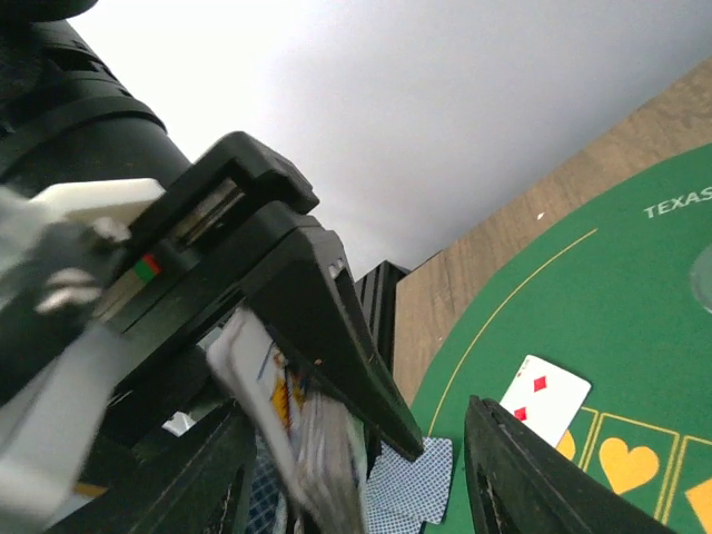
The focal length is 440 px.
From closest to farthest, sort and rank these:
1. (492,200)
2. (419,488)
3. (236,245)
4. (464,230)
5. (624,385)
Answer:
1. (236,245)
2. (624,385)
3. (419,488)
4. (492,200)
5. (464,230)

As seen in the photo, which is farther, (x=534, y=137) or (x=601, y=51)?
(x=534, y=137)

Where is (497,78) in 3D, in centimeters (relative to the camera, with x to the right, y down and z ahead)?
(15.3, -20.0, 45.8)

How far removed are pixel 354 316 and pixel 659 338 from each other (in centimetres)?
22.3

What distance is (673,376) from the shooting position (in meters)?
0.248

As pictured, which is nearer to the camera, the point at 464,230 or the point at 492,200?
the point at 492,200

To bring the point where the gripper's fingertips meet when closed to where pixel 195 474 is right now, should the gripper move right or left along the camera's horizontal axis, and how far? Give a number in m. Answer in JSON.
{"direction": "left", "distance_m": 0.026}

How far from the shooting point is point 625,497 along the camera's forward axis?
235mm

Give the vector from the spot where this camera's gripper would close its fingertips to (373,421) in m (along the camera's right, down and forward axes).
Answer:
(0.004, 0.010, 0.029)

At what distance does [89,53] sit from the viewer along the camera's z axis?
0.130 meters

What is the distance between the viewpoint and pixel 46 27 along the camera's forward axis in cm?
12.1

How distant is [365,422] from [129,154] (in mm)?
99

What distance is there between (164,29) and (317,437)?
1.638 feet

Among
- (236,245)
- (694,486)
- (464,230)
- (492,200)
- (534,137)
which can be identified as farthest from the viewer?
(464,230)

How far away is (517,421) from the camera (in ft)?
0.262

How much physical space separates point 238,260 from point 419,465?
1.036 feet

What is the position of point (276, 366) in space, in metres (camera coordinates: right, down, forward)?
(-0.019, 0.024, 0.104)

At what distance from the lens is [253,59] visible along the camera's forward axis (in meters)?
0.472

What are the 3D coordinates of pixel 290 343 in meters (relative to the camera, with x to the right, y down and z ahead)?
(-0.016, 0.019, 0.109)

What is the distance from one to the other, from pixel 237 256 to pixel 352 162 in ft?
1.522

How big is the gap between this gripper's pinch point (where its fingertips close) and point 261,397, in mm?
22

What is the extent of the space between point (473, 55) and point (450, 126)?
3.12 inches

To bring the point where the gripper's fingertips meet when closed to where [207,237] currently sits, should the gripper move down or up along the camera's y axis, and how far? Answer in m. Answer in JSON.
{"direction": "up", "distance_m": 0.042}

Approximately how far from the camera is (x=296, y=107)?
0.507 meters

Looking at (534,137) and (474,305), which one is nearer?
(474,305)

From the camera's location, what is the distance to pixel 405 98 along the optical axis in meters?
0.485

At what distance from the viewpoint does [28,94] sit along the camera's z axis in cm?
11.2
